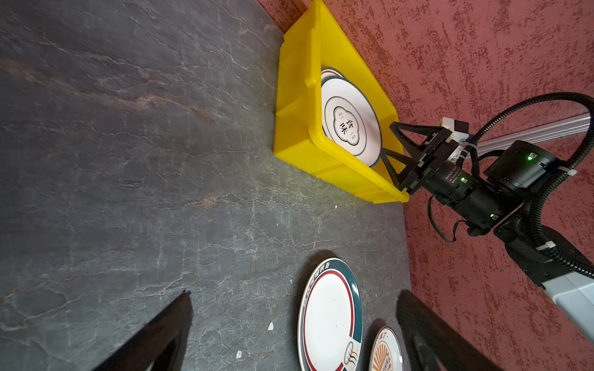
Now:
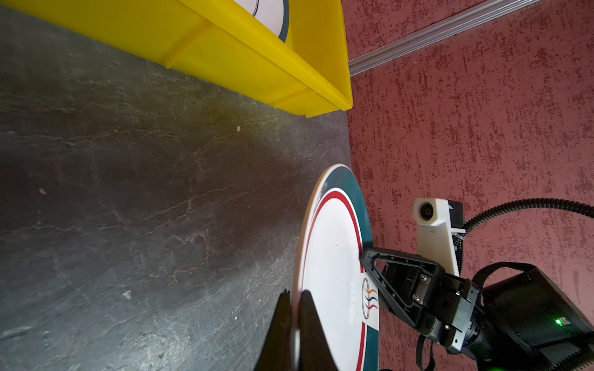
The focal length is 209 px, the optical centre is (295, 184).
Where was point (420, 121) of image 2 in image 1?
hidden
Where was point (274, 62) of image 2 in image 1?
[367, 178]
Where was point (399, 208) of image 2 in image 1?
[457, 296]
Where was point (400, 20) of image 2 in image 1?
hidden
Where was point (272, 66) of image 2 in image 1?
[364, 179]
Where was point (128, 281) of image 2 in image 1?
[292, 274]
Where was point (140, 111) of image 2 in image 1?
[303, 195]
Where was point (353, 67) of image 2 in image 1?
hidden
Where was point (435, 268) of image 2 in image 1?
moved
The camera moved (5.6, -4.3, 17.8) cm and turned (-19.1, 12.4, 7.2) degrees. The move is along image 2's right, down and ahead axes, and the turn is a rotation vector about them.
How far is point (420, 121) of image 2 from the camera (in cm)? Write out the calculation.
Match in image 1: hidden, so can't triangulate
Estimated depth: about 60.8 cm
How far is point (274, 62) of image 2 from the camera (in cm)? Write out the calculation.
Match in image 1: (367, 178)
Lens distortion: small, but non-square pixels can throw off triangulation
Estimated depth: about 18.0 cm
